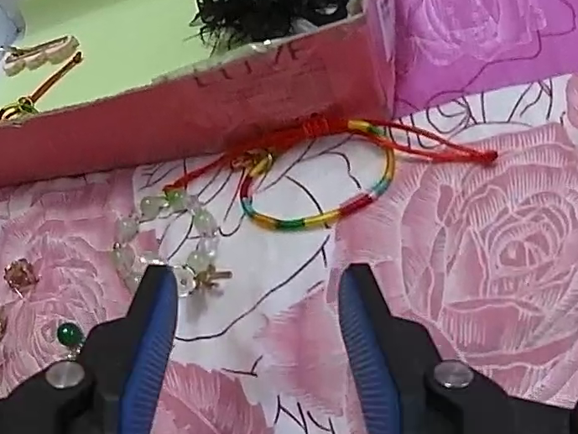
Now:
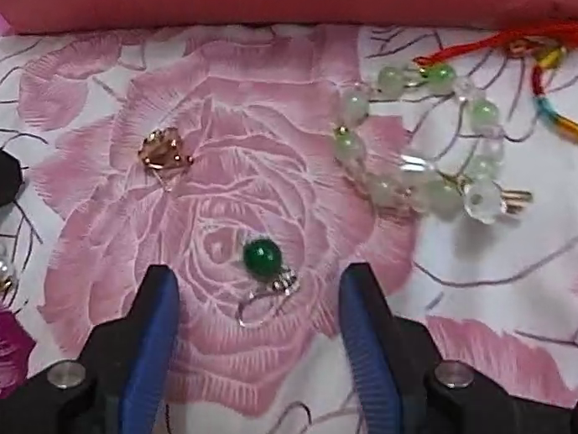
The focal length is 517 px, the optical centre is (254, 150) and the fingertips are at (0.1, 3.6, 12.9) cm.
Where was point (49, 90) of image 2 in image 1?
out of view
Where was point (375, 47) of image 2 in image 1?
[144, 181]
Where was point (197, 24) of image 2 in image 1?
[40, 180]
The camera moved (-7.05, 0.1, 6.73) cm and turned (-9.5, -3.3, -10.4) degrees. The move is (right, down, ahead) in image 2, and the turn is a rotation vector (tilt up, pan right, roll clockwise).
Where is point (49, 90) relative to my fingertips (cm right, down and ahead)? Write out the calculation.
In image 1: out of view, so can't triangulate
Depth by eye ~ 18.7 cm
Right of the camera ~ -7.9 cm
Down from the camera ~ -2.3 cm
Offset = (right, down, depth) - fingertips = (-7.9, -2.3, 18.7) - (0.1, 3.6, 12.9) = (-8.0, -5.9, 5.8) cm
Between the fingers? no
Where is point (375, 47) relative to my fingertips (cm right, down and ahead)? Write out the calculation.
In image 1: (144, 181)
Lens distortion: small
With the camera's turn undone = (144, 181) rotated by (9.5, 3.3, 10.4) degrees = (178, 78)
Parallax in x = 178 - 375 = -197 px
Pixels from centre = 178 - 254 = -76 px
Depth = (focal length * move right - pixels from centre * move ahead) / parallax = (517 * (-7.05) - (-76) * 6.73) / (-197) = (-3644.85 - (-511.48)) / (-197) = -3133.37 / (-197) = 15.9 cm
Right of the camera ~ 3.8 cm
Down from the camera ~ -3.3 cm
Offset = (right, down, depth) - fingertips = (3.8, -3.3, 15.9) - (0.1, 3.6, 12.9) = (3.7, -6.9, 3.0) cm
Between the fingers? no
